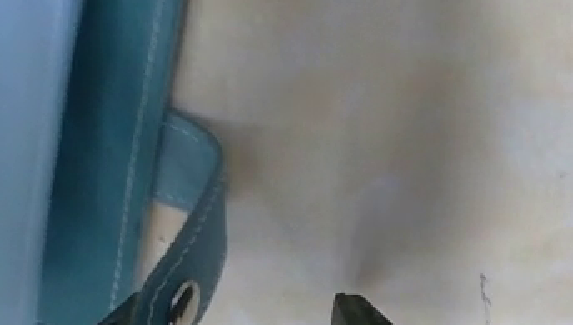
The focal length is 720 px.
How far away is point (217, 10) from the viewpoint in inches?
5.44

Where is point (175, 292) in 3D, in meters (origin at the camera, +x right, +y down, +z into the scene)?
(-0.021, 0.024, 0.133)

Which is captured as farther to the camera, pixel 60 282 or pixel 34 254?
pixel 60 282

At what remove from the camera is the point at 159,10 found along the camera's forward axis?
13.5cm

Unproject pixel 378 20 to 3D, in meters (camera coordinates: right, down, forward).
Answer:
(0.017, -0.025, 0.132)

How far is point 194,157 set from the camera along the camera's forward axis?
0.488 ft

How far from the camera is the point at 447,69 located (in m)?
0.133

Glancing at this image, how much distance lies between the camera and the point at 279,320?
0.163 meters

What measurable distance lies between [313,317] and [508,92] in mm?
65

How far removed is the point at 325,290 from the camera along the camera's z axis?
15.7 centimetres

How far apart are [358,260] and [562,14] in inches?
2.44

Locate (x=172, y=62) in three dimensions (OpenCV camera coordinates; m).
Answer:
(-0.022, -0.019, 0.142)

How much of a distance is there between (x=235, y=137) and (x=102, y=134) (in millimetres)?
27

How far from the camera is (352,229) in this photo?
0.490 ft

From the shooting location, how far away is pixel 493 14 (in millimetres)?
127

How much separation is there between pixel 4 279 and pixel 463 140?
0.097 metres

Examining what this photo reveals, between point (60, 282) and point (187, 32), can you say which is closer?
point (187, 32)

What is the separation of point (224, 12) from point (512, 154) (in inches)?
2.37

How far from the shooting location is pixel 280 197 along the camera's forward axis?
0.150 metres

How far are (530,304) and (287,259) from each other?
0.051 meters
